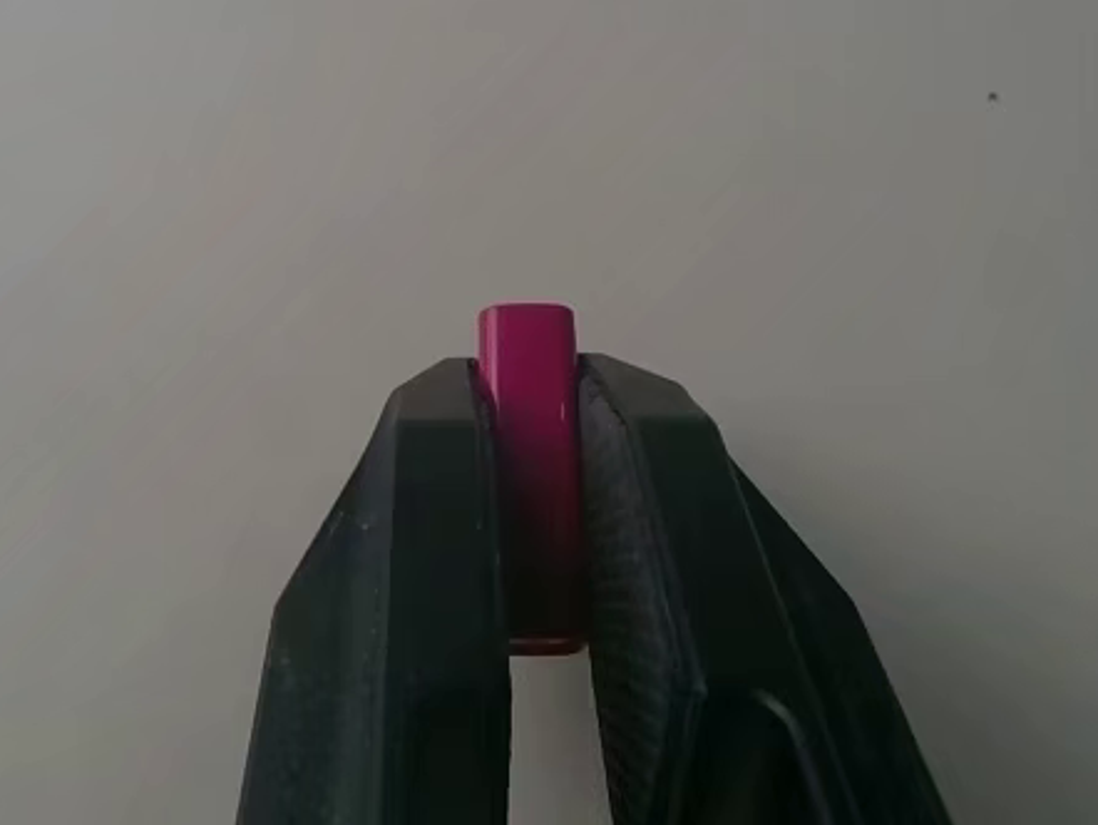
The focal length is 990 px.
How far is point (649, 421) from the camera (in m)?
0.076
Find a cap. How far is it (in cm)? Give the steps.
Position in the image: (532, 366)
Edges: (525, 303), (536, 651)
Size in pixels = sqrt((536 - 525)^2 + (651 - 303)^2) = 348 px
Physical size ≈ 3.2 cm
Distance = focal length * physical size / size in pixels = 990 * 3.2 / 348 = 9.1 cm
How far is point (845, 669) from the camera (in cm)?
6.2
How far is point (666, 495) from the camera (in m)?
0.070
